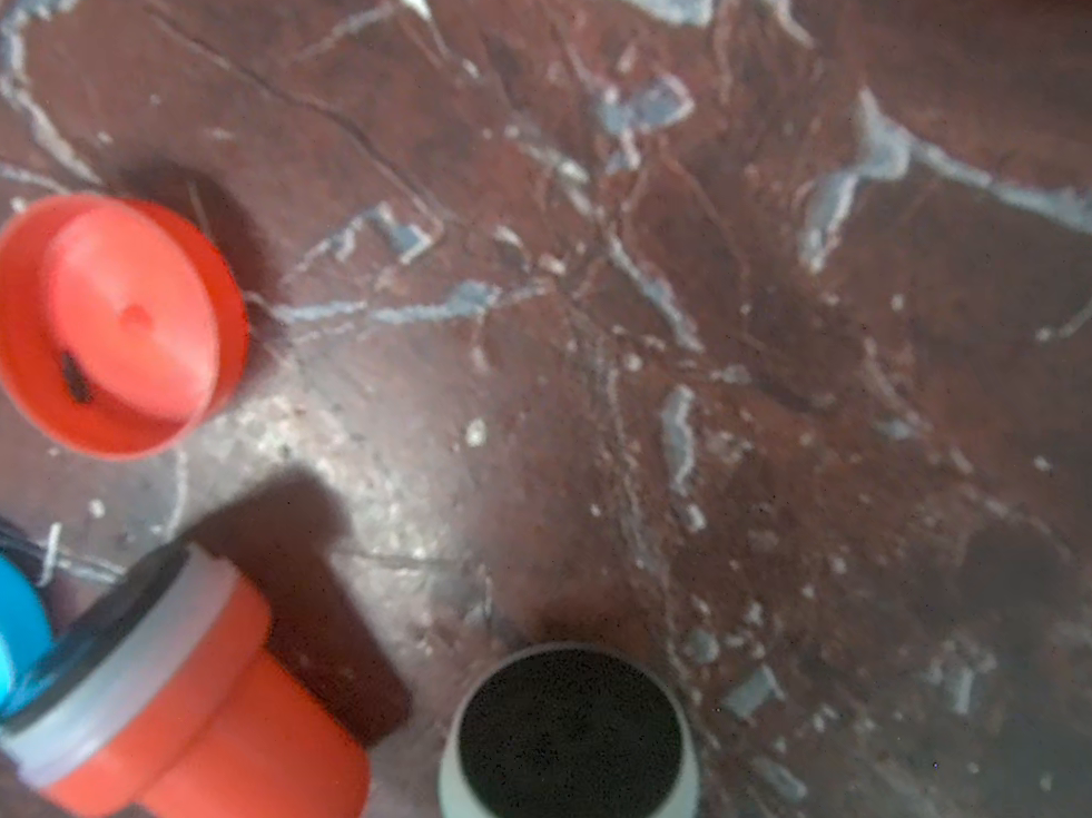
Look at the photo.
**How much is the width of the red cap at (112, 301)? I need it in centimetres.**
2.8 centimetres

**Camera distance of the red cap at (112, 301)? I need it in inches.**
3.3 inches

